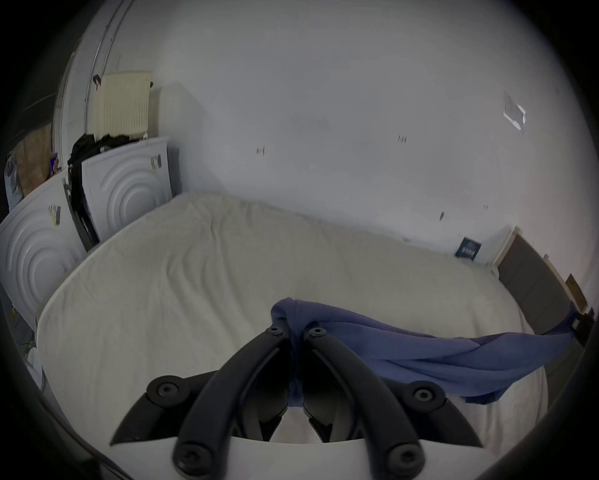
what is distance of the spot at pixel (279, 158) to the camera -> I'd estimate 31.8 inches.
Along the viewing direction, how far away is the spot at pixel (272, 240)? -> About 23.9 inches.
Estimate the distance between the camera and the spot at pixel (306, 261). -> The depth is 21.4 inches.
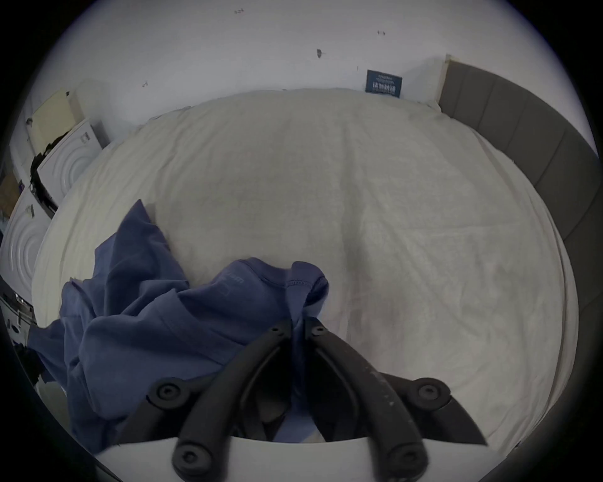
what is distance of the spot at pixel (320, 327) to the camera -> I'd estimate 3.6 inches.
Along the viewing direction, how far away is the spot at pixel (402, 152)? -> About 9.3 inches.
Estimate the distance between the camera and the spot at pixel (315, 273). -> The depth is 5.0 inches.
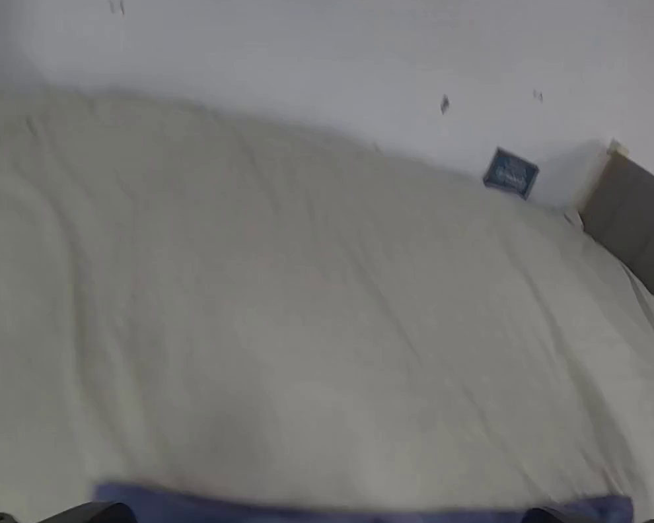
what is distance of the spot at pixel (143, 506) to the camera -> I'd estimate 7.2 inches.
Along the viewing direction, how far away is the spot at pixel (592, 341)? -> About 19.7 inches.
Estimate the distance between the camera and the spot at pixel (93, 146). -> The depth is 22.3 inches.
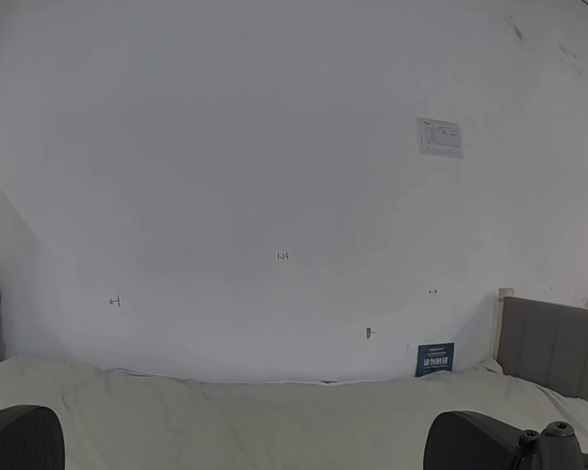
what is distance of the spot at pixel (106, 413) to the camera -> I'd estimate 26.4 inches.
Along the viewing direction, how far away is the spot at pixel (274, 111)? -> About 47.5 inches.
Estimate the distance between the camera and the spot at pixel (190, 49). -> The depth is 46.8 inches.
